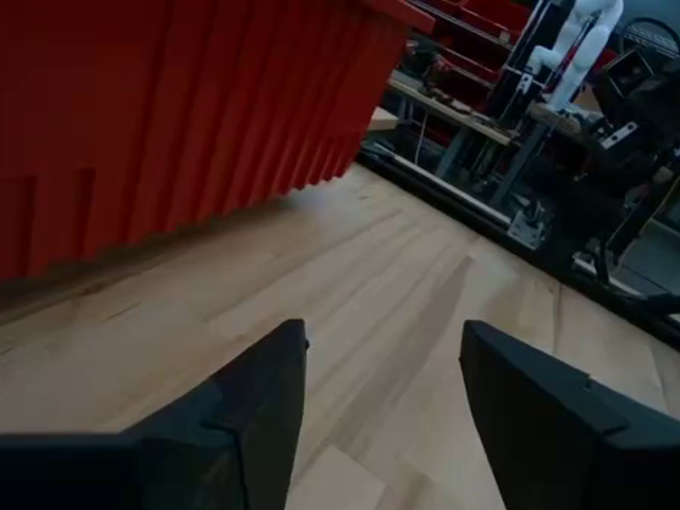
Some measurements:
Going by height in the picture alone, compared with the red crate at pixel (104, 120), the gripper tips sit lower.
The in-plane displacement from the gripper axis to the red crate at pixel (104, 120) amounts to 0.14 m to the left and 0.04 m up.
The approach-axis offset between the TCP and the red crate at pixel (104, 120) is 0.16 m.
